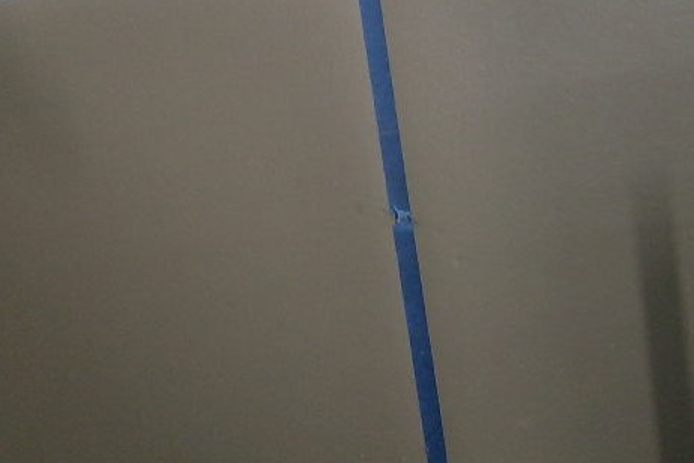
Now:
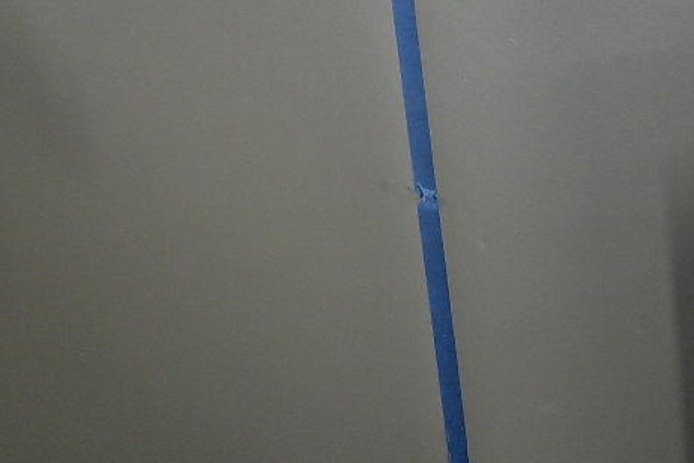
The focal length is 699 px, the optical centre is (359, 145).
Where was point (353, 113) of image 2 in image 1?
[329, 139]
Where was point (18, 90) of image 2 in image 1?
[6, 123]
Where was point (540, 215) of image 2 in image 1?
[511, 234]
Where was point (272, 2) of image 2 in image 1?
[249, 34]
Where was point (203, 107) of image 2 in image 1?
[184, 136]
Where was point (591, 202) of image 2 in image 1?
[560, 220]
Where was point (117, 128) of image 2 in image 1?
[102, 158]
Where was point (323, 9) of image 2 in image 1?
[298, 40]
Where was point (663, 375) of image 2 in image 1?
[635, 387]
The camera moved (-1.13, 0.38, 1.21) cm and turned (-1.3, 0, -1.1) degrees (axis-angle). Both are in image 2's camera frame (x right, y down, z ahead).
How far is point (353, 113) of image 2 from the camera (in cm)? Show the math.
In image 1: (329, 139)
Lens distortion: small
Without the rotation = (329, 139) rotated by (1.3, 0, 1.1) degrees = (329, 123)
Disparity in x = 329 - 353 = -24 px
Pixels from centre = 329 - 359 = -30 px
Depth = (focal length * move right - pixels from centre * move ahead) / disparity = (699 * (-1.13) - (-30) * 1.21) / (-24) = (-789.87 - (-36.3)) / (-24) = -753.57 / (-24) = 31.4 cm
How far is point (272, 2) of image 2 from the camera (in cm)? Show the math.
In image 1: (249, 34)
Lens distortion: small
Without the rotation = (249, 34) rotated by (1.3, 0, 1.1) degrees = (251, 16)
Disparity in x = 251 - 272 = -21 px
Pixels from centre = 251 - 359 = -108 px
Depth = (focal length * move right - pixels from centre * move ahead) / disparity = (699 * (-1.13) - (-108) * 1.21) / (-21) = (-789.87 - (-130.68)) / (-21) = -659.19 / (-21) = 31.4 cm
